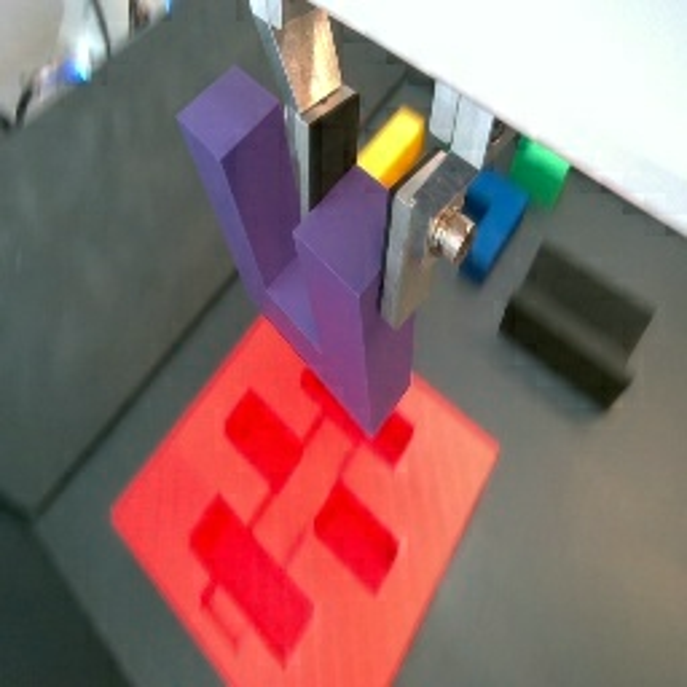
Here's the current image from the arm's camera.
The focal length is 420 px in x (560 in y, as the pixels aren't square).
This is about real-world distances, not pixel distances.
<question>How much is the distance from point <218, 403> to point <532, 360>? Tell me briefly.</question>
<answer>Best guess: 31.8 cm.</answer>
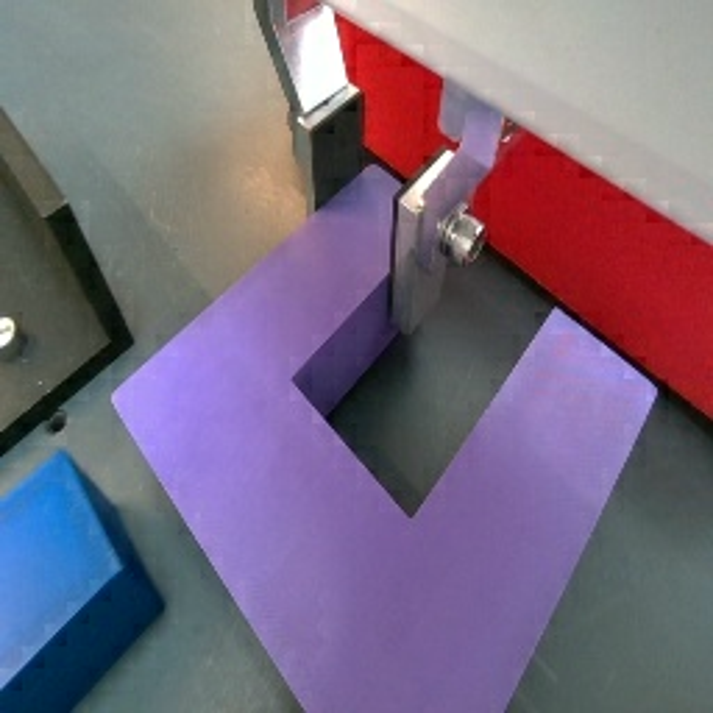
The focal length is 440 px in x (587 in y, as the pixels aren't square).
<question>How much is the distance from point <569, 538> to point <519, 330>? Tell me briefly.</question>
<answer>Best guess: 7.3 cm.</answer>
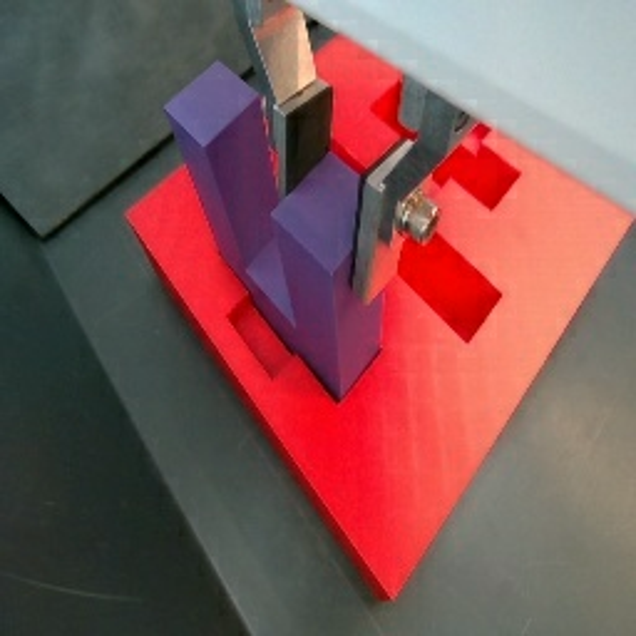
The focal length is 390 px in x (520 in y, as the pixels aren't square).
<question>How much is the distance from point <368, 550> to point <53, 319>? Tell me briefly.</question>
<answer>Best guess: 23.1 cm.</answer>
